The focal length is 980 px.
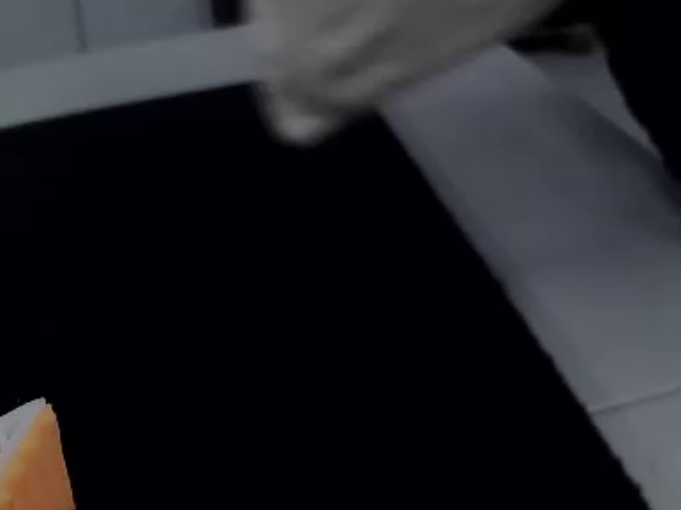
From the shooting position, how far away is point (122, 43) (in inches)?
138.54

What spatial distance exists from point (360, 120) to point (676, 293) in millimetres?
314

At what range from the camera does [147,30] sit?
138.66 inches

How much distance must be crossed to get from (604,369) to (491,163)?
0.267 meters

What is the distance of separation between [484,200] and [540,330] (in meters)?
0.164

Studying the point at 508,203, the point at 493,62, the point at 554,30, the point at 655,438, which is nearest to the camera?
the point at 655,438

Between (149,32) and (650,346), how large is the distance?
327.7 centimetres

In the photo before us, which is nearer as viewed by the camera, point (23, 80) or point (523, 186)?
point (523, 186)

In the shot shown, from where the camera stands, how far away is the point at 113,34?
3496 millimetres

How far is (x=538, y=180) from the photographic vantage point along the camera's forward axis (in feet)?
2.240

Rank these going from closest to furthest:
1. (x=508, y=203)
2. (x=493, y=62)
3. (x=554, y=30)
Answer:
1. (x=508, y=203)
2. (x=493, y=62)
3. (x=554, y=30)

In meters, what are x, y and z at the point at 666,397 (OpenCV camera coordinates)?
(0.158, 0.070, 0.452)

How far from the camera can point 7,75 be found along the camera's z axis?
105.3cm

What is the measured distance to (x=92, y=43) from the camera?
11.457 ft

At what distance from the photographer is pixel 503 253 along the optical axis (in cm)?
59.7

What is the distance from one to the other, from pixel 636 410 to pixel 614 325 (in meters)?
0.077

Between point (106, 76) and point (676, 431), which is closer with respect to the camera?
point (676, 431)

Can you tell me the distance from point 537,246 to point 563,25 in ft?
9.670

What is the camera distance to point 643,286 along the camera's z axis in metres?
0.547

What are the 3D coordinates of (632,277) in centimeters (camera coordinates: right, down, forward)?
(17.2, 1.3, 55.7)

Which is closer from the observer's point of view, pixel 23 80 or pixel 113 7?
pixel 23 80

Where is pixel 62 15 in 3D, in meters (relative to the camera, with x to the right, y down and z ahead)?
(-1.052, -0.899, 3.413)

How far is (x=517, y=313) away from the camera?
0.501 metres
